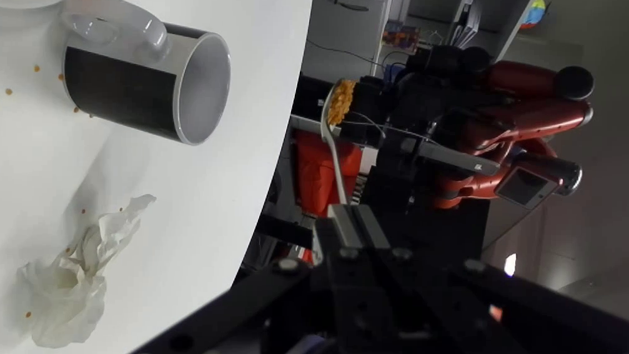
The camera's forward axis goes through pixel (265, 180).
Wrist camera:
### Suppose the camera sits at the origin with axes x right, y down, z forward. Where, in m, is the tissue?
[-0.172, 0.088, 0.367]

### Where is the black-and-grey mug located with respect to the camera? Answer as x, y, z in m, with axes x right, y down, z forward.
[-0.083, -0.080, 0.294]

